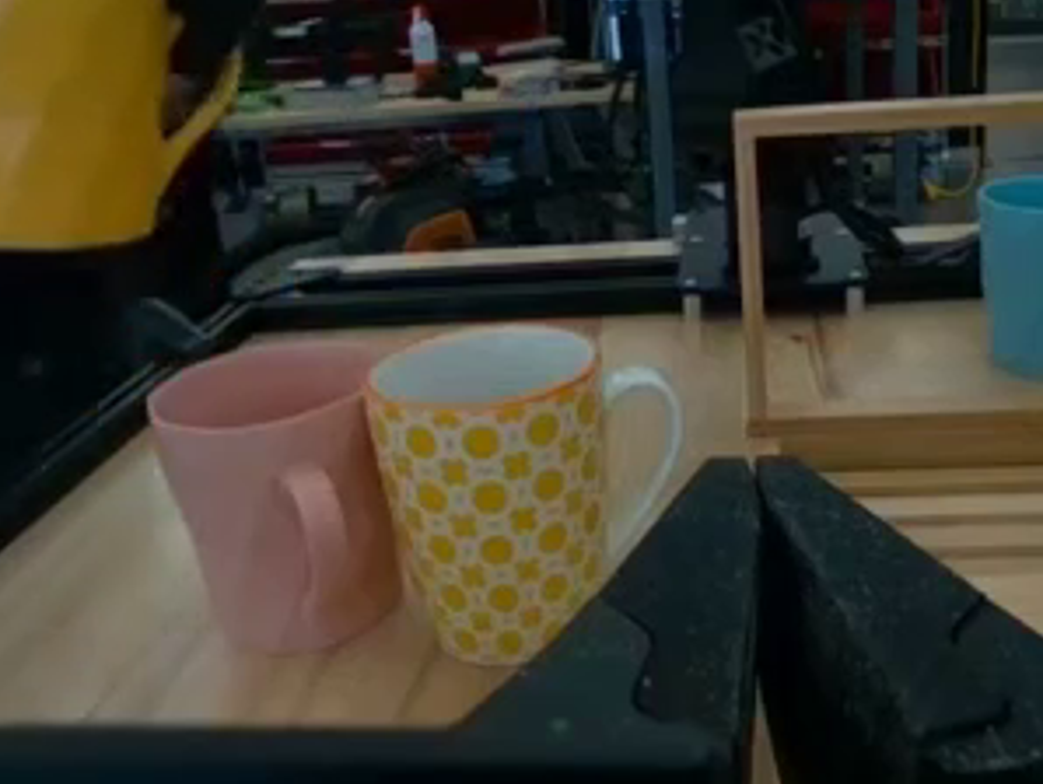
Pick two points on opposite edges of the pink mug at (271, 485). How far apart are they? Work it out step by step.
Real size ≈ 12.0 cm
Endpoints: (261, 349), (285, 649)
Size in pixels = √((285 - 261)² + (649 - 349)²) = 301 px
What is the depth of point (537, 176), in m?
3.284
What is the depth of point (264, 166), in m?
3.609
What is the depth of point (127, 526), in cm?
53.8
